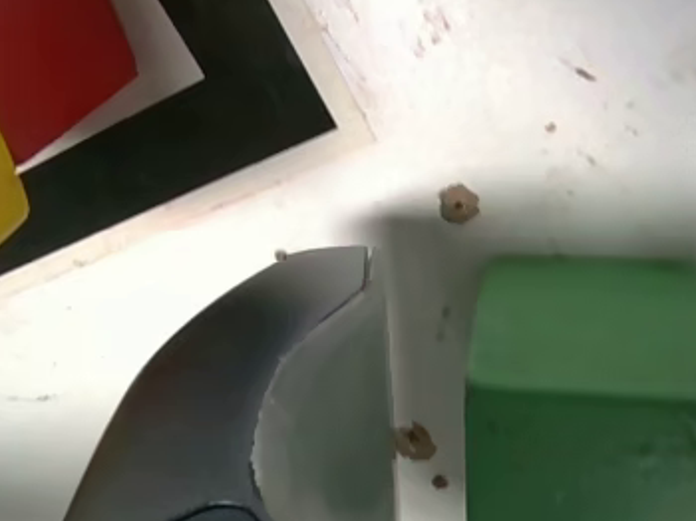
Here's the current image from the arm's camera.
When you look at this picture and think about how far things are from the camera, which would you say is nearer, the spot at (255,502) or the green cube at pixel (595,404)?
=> spot at (255,502)
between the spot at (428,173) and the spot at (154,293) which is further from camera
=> spot at (154,293)
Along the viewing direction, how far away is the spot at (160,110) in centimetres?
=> 15.1
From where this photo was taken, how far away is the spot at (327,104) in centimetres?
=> 14.2
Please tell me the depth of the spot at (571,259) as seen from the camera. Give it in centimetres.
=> 14.7
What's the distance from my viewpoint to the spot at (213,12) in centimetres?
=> 13.8
